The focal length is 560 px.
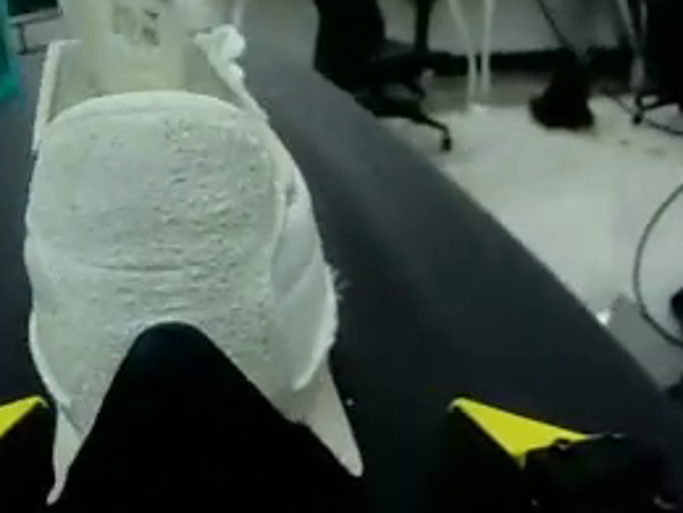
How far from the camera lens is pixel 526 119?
280.4cm

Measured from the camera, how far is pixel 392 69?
2192 mm

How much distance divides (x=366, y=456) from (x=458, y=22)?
336.3 centimetres

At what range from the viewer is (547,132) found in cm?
262.7

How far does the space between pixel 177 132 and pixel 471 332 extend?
0.162m

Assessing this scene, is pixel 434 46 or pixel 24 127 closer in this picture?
pixel 24 127

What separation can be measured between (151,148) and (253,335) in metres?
0.040

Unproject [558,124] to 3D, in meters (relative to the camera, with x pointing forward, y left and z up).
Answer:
(2.666, -1.139, 0.642)

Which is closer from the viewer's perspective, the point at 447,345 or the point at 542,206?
the point at 447,345

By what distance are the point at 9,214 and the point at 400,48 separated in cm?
219.8

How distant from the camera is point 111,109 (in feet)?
0.289

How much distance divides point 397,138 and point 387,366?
24.1 centimetres

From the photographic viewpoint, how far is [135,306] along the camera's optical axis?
96mm

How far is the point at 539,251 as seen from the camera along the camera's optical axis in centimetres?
172.2

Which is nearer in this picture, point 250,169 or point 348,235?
point 250,169

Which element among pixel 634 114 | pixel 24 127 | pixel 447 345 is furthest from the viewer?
pixel 634 114

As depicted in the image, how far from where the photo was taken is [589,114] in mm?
2664

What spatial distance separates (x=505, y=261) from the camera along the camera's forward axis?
0.263 m

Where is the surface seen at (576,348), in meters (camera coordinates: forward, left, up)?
(0.209, -0.096, -0.038)

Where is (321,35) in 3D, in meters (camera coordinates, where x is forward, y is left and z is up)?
(2.199, 0.065, 0.919)

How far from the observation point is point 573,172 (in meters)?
2.231

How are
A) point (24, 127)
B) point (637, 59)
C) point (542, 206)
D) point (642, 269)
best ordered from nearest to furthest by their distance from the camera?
point (24, 127), point (642, 269), point (542, 206), point (637, 59)
